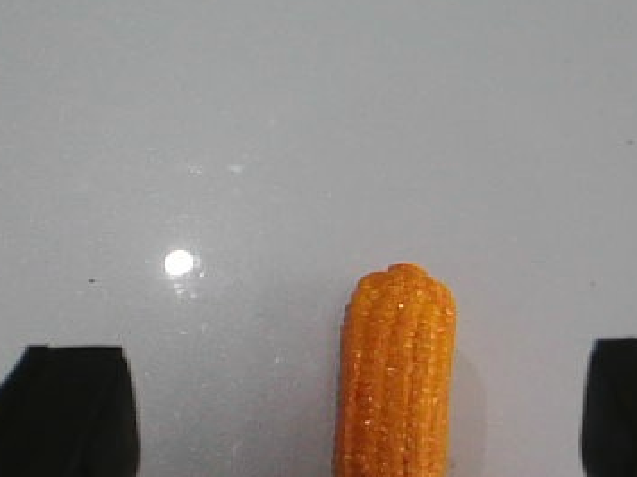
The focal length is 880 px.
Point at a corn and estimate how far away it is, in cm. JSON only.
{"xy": [399, 329], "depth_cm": 34.4}
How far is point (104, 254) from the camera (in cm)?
42.2
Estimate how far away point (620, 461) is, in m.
0.100
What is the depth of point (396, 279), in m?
0.359
